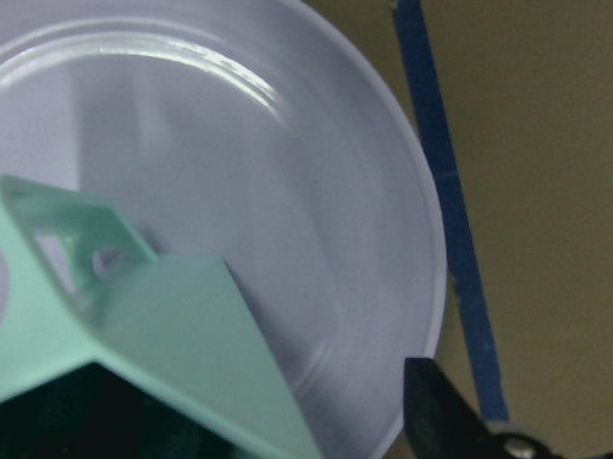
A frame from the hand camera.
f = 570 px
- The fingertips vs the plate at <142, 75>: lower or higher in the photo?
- lower
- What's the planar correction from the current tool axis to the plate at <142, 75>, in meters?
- left: 0.040 m; up: 0.088 m
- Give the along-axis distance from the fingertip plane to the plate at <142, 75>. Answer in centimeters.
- 3.2 cm
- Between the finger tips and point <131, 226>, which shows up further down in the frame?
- the finger tips
